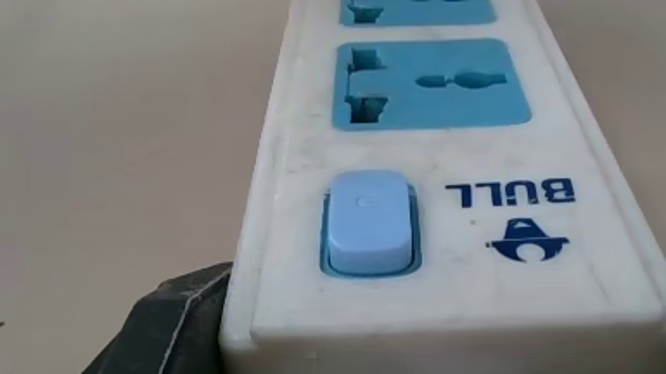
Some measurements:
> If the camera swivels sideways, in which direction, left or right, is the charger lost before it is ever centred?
left
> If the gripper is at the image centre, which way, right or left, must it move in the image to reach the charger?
right
